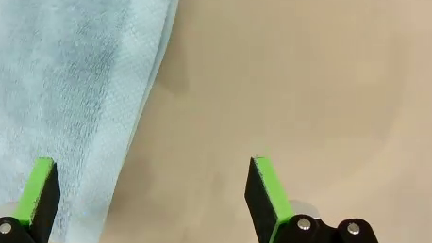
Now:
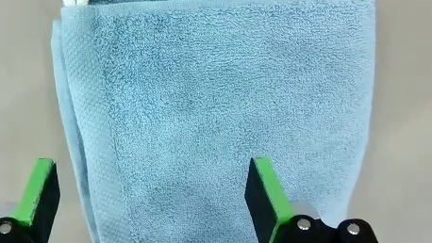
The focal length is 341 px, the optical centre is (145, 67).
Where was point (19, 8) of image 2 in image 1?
out of view
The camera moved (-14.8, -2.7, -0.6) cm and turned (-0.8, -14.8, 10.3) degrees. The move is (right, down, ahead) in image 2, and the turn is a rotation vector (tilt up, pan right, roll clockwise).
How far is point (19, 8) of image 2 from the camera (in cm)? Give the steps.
Match in image 1: out of view, so can't triangulate
Depth ≈ 19.6 cm
